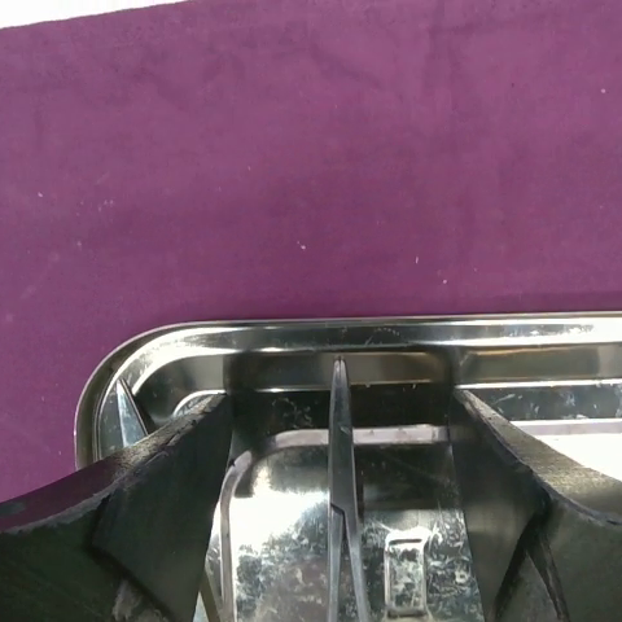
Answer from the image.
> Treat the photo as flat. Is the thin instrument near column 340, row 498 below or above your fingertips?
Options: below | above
below
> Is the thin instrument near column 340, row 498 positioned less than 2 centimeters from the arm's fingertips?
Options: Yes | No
No
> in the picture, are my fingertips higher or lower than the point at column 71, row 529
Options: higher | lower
higher
